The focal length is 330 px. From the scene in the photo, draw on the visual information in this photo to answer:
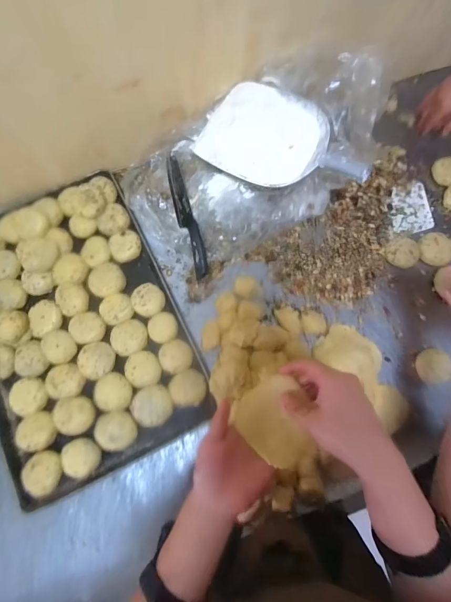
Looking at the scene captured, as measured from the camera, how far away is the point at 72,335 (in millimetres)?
644

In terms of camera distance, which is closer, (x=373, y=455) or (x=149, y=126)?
(x=373, y=455)

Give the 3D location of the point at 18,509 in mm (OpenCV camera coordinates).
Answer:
(-369, 370, 590)

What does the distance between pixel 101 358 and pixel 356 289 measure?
523 mm

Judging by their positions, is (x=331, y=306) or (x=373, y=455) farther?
(x=331, y=306)

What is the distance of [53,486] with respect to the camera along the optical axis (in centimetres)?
58.6

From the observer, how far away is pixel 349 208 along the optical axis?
714 millimetres

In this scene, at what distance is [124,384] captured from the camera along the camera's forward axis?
622mm

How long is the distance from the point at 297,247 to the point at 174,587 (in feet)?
1.908

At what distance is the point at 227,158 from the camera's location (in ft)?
1.973

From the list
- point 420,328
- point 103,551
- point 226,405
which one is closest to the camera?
point 226,405

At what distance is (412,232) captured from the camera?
0.705m

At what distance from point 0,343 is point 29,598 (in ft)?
1.456

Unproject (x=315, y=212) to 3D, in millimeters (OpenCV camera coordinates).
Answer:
(171, -169, 632)

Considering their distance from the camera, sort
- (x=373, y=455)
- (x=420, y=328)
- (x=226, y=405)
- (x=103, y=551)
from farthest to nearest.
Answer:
(x=420, y=328), (x=103, y=551), (x=226, y=405), (x=373, y=455)

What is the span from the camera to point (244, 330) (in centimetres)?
61.2

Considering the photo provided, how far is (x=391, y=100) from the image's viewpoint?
803 millimetres

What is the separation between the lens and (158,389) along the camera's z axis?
2.022 feet

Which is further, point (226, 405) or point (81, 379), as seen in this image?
point (81, 379)

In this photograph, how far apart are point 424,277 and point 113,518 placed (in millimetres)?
757

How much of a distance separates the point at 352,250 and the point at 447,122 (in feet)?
1.108

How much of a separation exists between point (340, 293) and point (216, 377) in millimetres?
303

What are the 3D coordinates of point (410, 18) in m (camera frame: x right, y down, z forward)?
(0.360, -0.550, 0.644)
